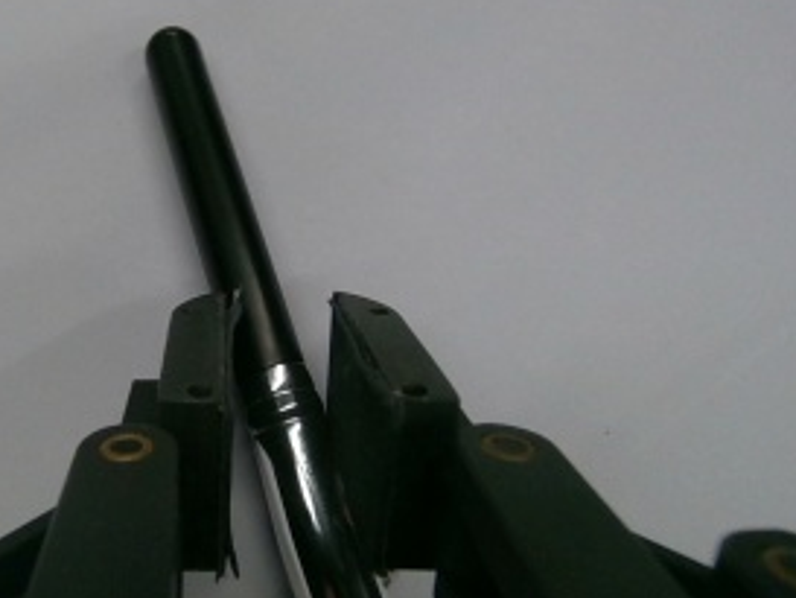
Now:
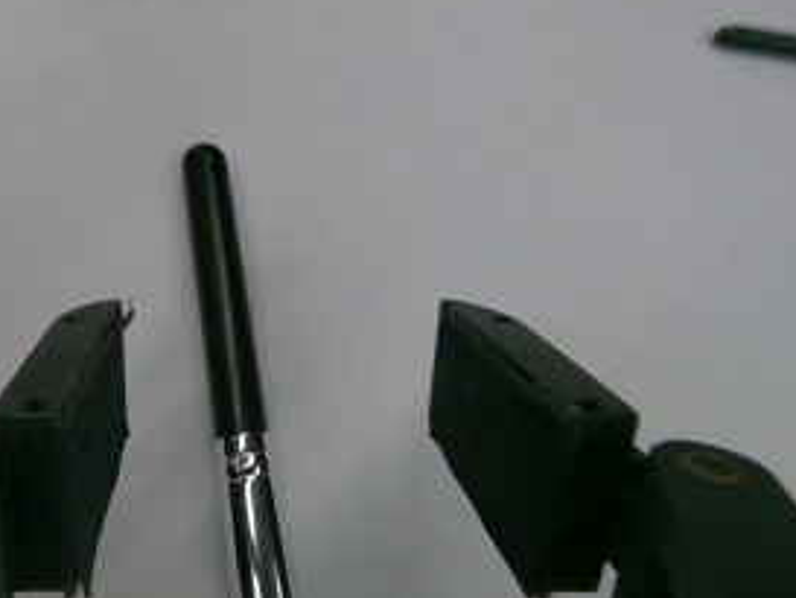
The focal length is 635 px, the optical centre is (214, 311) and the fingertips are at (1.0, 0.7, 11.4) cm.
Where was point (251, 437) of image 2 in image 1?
[291, 370]
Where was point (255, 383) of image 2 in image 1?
[279, 303]
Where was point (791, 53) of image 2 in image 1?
out of view
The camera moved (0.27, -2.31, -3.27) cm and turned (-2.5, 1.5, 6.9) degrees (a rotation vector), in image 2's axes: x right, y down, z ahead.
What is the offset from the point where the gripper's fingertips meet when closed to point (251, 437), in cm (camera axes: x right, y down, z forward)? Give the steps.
Same point in image 1: (291, 370)
Lens distortion: small
Without the rotation = (291, 370) rotated by (2.5, -1.5, -6.9) degrees = (279, 333)
Parallax in y = 333 - 437 = -104 px
Pixels from centre = 333 - 311 = 22 px
Depth = (focal length · move down - pixels from centre · move ahead) / parallax = (635 · (-2.31) - 22 · (-3.27)) / (-104) = (-1466.85 - (-71.94)) / (-104) = -1394.91 / (-104) = 13.4 cm
Right of the camera = (x - centre x) · depth / focal length = (251 - 214) · 13.4 / 635 = 0.8 cm
Down from the camera = (y - centre y) · depth / focal length = (437 - 311) · 13.4 / 635 = 2.7 cm
From the fingertips = (right, down, depth) - fingertips = (0.8, 2.7, 13.4) - (1.0, 0.7, 11.4) = (-0.2, 2.0, 2.0) cm
Is that point where the fingertips would close? no
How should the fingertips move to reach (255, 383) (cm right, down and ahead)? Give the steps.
Same point in image 1: (279, 303)
Lens distortion: small
Without the rotation = (279, 303) rotated by (2.5, -1.5, -6.9) degrees = (259, 269)
Parallax in y = 269 - 383 = -114 px
Pixels from centre = 269 - 311 = -42 px
Depth = (focal length · move down - pixels from centre · move ahead) / parallax = (635 · (-2.31) - (-42) · (-3.27)) / (-114) = (-1466.85 - 137.34) / (-114) = -1604.19 / (-114) = 14.1 cm
Right of the camera = (x - centre x) · depth / focal length = (255 - 214) · 14.1 / 635 = 0.9 cm
Down from the camera = (y - centre y) · depth / focal length = (383 - 311) · 14.1 / 635 = 1.6 cm
From the fingertips = (right, down, depth) - fingertips = (0.9, 1.6, 14.1) - (1.0, 0.7, 11.4) = (-0.1, 0.9, 2.7) cm
Is that point where the fingertips would close? no
